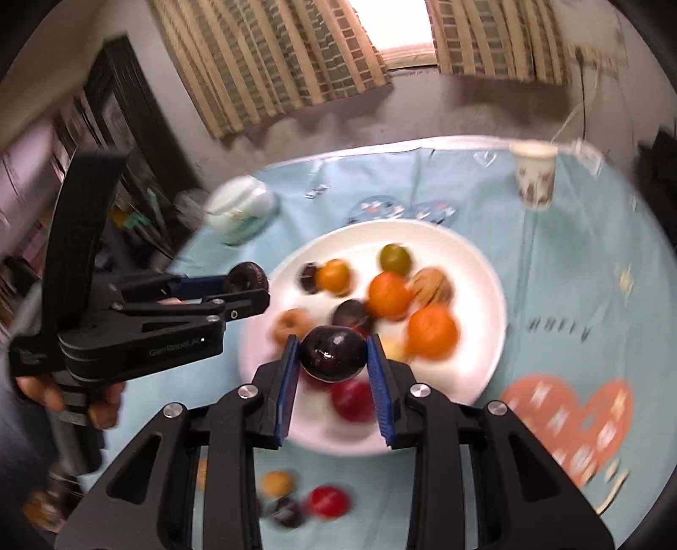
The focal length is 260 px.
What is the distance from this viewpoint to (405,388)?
0.275ft

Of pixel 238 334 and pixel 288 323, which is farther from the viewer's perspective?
pixel 238 334

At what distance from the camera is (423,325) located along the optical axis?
189 millimetres

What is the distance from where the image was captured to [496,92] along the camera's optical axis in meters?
0.597

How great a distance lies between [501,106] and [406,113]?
0.365 metres

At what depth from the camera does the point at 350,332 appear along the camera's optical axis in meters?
0.118

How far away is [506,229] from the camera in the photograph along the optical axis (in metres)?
0.265

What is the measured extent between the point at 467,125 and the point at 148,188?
1769 millimetres

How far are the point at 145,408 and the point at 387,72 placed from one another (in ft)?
3.576

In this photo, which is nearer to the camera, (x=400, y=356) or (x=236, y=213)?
(x=400, y=356)

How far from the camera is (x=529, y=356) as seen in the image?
0.170 metres

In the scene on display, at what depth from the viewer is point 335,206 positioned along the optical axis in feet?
1.355

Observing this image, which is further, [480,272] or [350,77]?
[350,77]

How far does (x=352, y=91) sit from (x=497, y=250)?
29.64 inches

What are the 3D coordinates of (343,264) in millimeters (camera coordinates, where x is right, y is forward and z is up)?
(8, 271, 13)

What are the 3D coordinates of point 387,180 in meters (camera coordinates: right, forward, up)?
(0.089, 0.415, 0.163)

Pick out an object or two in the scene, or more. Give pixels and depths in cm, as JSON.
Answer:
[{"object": "glossy dark plum", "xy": [334, 358], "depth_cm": 11.0}]

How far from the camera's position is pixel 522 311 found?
0.198 meters
